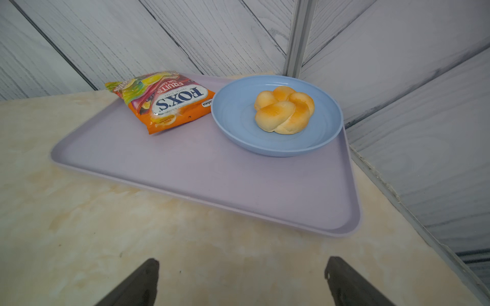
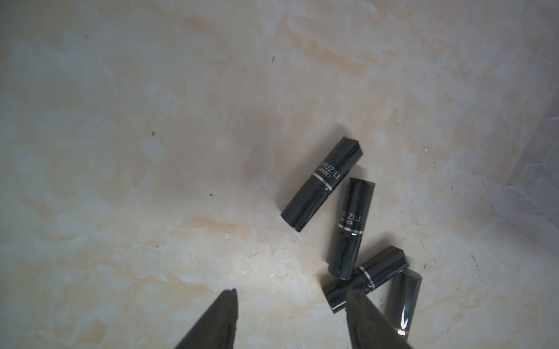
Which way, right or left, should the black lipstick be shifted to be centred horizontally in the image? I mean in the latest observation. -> left
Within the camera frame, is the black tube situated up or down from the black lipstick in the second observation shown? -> up
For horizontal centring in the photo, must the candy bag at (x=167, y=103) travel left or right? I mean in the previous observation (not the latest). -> right
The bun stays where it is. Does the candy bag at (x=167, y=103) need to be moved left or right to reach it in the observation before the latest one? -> right
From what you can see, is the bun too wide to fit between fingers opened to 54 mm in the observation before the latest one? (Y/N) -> Y
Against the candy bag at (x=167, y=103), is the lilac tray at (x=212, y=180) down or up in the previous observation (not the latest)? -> down
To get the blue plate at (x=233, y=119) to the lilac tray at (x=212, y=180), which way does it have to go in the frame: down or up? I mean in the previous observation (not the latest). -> down
